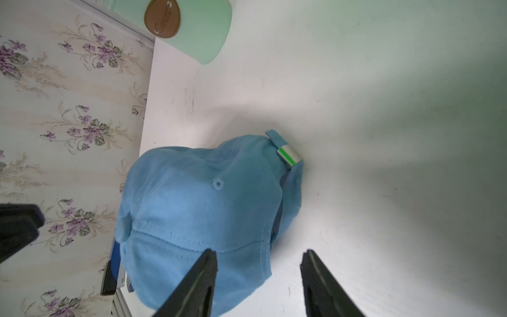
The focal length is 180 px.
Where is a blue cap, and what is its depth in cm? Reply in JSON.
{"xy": [219, 198], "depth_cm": 11.8}
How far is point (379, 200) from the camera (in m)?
0.126
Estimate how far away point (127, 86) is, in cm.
54.9
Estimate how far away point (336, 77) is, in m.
0.158
